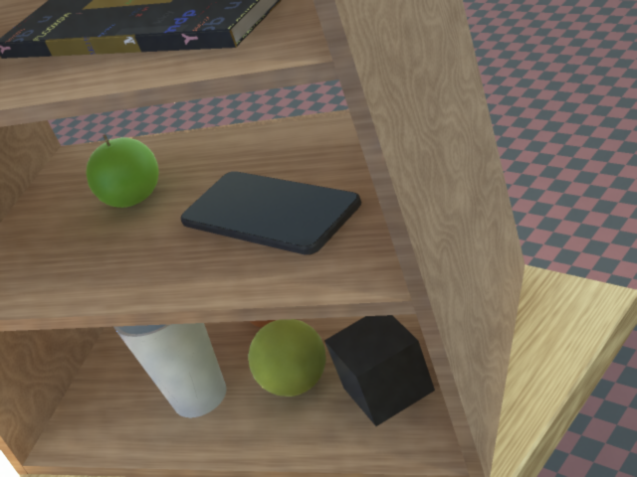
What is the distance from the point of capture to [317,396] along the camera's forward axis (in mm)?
864

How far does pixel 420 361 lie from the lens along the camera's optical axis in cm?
80.5

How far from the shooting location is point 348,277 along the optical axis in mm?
686

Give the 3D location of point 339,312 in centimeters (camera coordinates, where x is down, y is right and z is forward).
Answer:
(5.0, 1.4, 67.2)

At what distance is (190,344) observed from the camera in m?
0.842

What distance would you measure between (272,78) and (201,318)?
0.216 metres

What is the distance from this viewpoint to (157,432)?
2.912 ft

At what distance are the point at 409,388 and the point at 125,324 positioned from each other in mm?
235

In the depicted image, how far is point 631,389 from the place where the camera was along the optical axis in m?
1.601

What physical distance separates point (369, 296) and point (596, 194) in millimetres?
1461

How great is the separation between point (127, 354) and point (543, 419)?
0.420 meters

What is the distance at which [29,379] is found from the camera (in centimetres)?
92.4

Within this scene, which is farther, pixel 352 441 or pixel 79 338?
pixel 79 338

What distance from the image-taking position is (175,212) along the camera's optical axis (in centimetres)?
82.4

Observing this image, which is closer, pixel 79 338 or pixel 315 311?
pixel 315 311

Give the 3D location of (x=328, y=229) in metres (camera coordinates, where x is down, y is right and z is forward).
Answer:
(-0.007, 0.008, 0.725)

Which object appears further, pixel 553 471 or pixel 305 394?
pixel 553 471
